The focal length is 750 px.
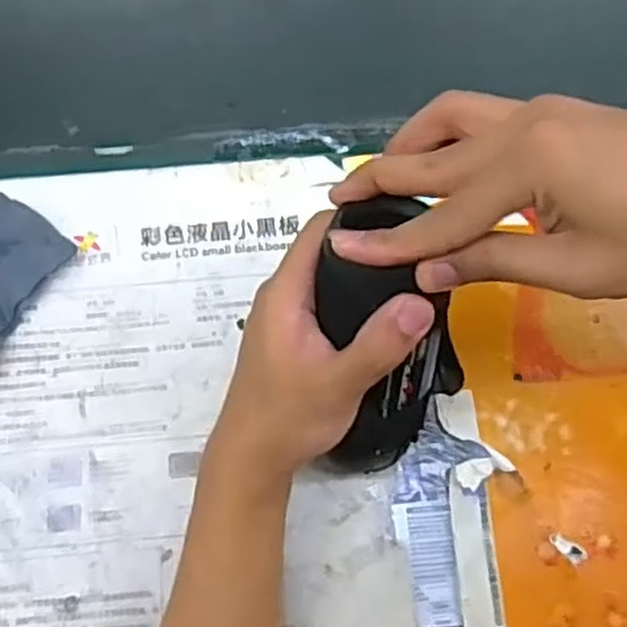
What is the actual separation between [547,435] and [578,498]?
39mm

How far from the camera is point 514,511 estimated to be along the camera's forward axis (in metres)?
0.452

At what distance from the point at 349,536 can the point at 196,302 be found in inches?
6.83

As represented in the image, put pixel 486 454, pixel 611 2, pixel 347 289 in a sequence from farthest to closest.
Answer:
pixel 611 2, pixel 486 454, pixel 347 289

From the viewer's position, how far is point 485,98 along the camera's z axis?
0.334 m

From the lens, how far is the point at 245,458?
0.376m

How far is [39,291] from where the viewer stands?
0.495 meters

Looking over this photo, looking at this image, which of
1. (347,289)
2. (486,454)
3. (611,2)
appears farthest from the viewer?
(611,2)

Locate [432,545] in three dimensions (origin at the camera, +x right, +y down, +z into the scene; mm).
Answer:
(70, 132, 453)

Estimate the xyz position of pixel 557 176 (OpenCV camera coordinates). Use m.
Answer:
(0.094, -0.054, 0.285)

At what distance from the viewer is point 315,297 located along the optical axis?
1.233ft

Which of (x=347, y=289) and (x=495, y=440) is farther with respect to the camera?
(x=495, y=440)

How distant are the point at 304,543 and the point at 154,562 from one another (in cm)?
8.8

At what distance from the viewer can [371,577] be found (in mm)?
447

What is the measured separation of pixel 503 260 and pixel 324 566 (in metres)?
0.226

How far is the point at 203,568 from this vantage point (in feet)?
1.240

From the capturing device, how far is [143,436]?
471 mm

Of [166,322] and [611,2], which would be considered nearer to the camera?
[166,322]

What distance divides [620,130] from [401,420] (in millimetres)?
207

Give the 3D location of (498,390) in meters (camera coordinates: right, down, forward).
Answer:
(0.116, 0.045, 0.474)

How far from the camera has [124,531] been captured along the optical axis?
458 mm

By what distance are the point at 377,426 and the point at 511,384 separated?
104mm
